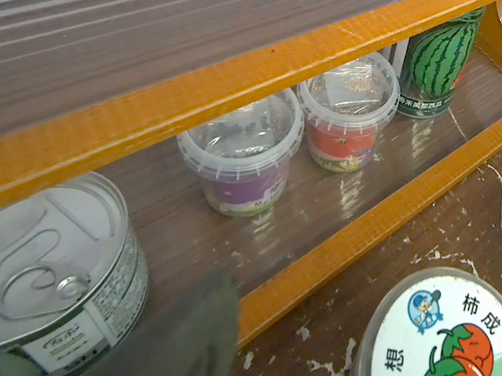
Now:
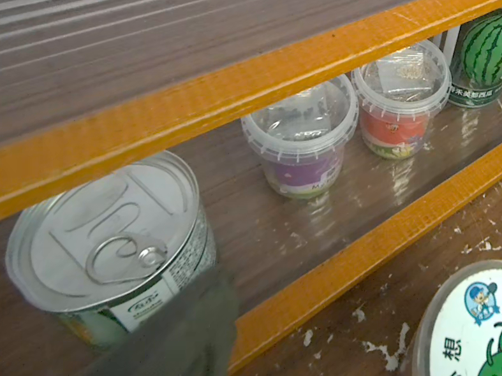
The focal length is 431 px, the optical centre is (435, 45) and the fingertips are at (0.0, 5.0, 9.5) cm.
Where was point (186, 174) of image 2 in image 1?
[114, 197]
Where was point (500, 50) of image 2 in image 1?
[449, 62]
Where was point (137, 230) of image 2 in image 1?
[56, 258]
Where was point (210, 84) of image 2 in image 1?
[137, 103]
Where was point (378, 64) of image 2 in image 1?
[325, 76]
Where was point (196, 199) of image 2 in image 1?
[124, 222]
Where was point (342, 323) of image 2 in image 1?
[285, 343]
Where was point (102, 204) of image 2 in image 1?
[15, 233]
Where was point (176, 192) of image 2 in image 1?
[102, 216]
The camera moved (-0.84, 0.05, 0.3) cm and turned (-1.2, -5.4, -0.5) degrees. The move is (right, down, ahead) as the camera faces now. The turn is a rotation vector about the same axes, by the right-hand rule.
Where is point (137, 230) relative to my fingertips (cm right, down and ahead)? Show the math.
In image 1: (56, 258)
Lens distortion: small, but non-square pixels can throw off triangulation
Depth ≈ 20.5 cm
Right of the camera ≈ -14.2 cm
Down from the camera ≈ 8.3 cm
From the fingertips = (right, down, depth) − fingertips = (-14.2, 8.3, 20.5) − (0.0, 5.0, 9.5) = (-14.2, 3.3, 11.0) cm
If I closed now, would that point be between the fingertips? no
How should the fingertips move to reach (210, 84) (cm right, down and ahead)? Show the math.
In image 1: (137, 103)
Lens distortion: small
Without the rotation = (137, 103) rotated by (1.2, 5.4, 0.5) degrees = (194, 89)
Parallax in x = 194 − 210 = -16 px
Pixels from centre = 194 − 435 = -241 px
Depth = (focal length × move right − pixels from centre × move ahead) ÷ parallax = (431 × (-0.84) − (-241) × 0.3) ÷ (-16) = (-362.04 − (-72.3)) ÷ (-16) = -289.74 ÷ (-16) = 18.1 cm
Right of the camera = (x − centre x) × depth ÷ focal length = (210 − 435) × 18.1 ÷ 431 = -9.4 cm
Down from the camera = (y − centre y) × depth ÷ focal length = (84 − 45) × 18.1 ÷ 431 = 1.6 cm
From the fingertips = (right, down, depth) − fingertips = (-9.4, 1.6, 18.1) − (0.0, 5.0, 9.5) = (-9.4, -3.4, 8.6) cm
If I closed now, would that point be between the fingertips? no
